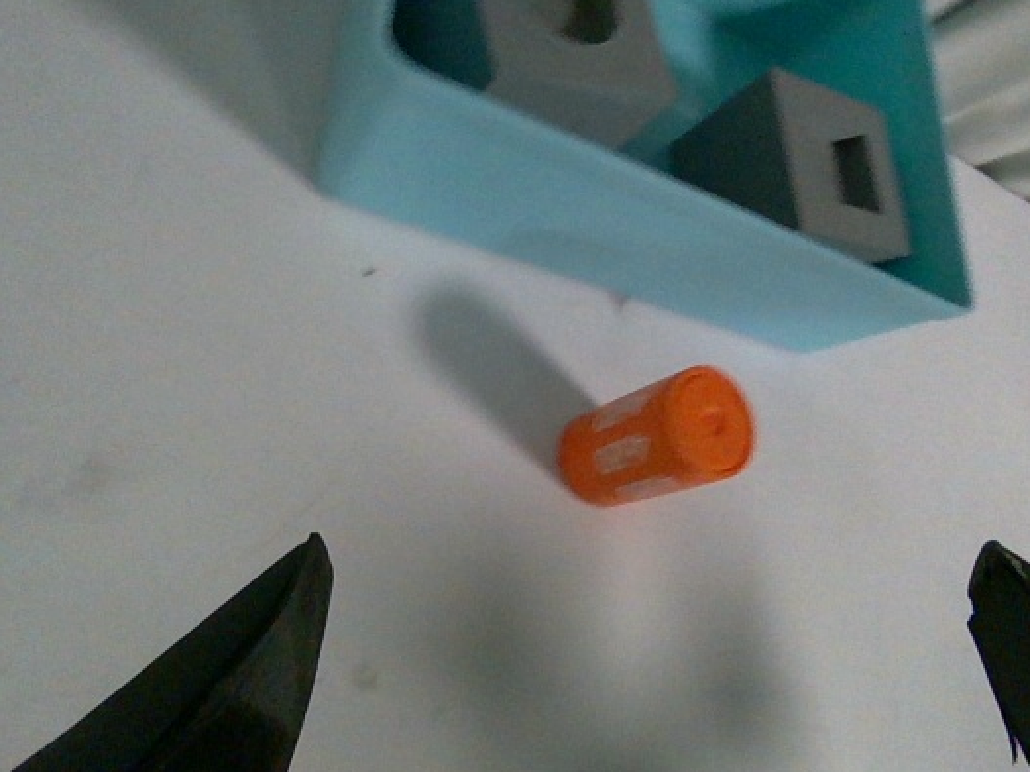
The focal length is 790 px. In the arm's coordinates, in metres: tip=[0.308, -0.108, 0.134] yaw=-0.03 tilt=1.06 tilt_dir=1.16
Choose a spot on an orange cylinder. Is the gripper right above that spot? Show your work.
Orange cylinder: at (679, 433)
Where the gripper would land: (231, 655)
Gap right in the image ≈ 0.124 m
Gap up in the image ≈ 0.081 m
Image right, in the arm's axes = (cos(yaw), sin(yaw)) = (cos(-0.03), sin(-0.03)) = (1.000, -0.030)
Image up, in the arm's axes = (-sin(yaw), cos(yaw)) = (0.030, 1.000)
Move = gap right × image right + gap up × image up = 0.124 × (1.000, -0.030) + 0.081 × (0.030, 1.000) = (0.126, 0.077) m
New position = tip + move = (0.308, -0.108) + (0.126, 0.077) = (0.434, -0.031) m
Distance to move = √(0.126² + 0.077²) = 0.148 m
Lined up (within 0.02 m)? 0.148 ≥ 0.02, so no
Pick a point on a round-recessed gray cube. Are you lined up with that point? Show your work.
Round-recessed gray cube: at (521, 0)
Where the gripper would land: (231, 655)
Gap right in the image ≈ 0.042 m
Gap up in the image ≈ 0.238 m
Image right, in the arm's axes = (cos(yaw), sin(yaw)) = (cos(-0.03), sin(-0.03)) = (1.000, -0.030)
Image up, in the arm's axes = (-sin(yaw), cos(yaw)) = (0.030, 1.000)
Move = gap right × image right + gap up × image up = 0.042 × (1.000, -0.030) + 0.238 × (0.030, 1.000) = (0.049, 0.237) m
New position = tip + move = (0.308, -0.108) + (0.049, 0.237) = (0.357, 0.129) m
Distance to move = √(0.049² + 0.237²) = 0.242 m
Lined up (within 0.02 m)? 0.242 ≥ 0.02, so no
